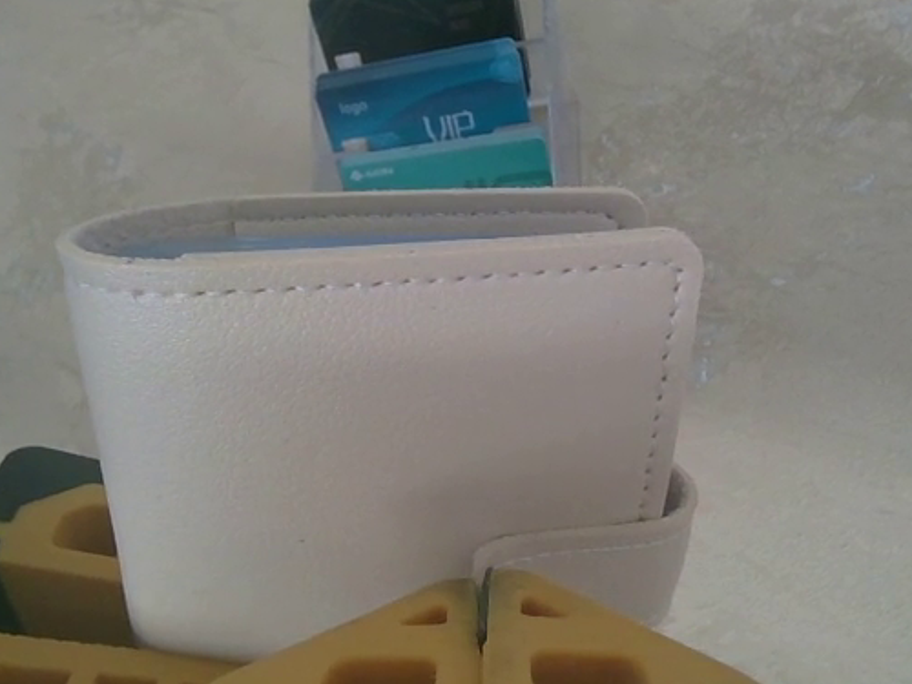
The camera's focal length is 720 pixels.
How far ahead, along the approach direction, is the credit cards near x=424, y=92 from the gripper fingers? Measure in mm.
Approximately 236 mm
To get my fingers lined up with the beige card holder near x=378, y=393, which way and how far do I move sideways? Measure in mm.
13 mm to the left
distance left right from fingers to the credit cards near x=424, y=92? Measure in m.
0.027 m to the left
